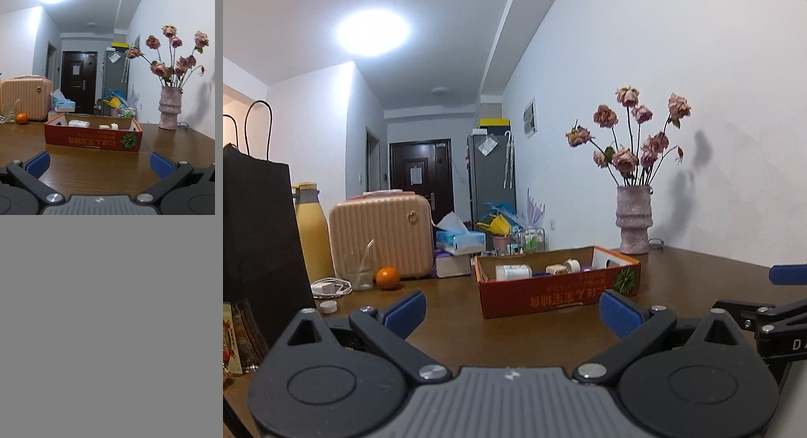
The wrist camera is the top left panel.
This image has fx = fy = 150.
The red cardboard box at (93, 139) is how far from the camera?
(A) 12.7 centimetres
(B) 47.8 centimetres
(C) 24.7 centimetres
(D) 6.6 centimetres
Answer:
B
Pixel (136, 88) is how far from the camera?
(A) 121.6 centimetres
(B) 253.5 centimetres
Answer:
B
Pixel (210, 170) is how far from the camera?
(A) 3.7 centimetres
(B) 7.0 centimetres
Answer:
B
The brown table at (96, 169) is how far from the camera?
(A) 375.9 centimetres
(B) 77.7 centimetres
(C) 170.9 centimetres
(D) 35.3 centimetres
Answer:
D
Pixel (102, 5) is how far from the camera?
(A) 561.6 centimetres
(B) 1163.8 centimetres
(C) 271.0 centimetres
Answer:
C
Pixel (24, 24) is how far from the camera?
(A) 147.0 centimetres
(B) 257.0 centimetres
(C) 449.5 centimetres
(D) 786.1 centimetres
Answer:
B
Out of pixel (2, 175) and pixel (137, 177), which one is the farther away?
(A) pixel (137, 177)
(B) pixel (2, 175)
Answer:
A
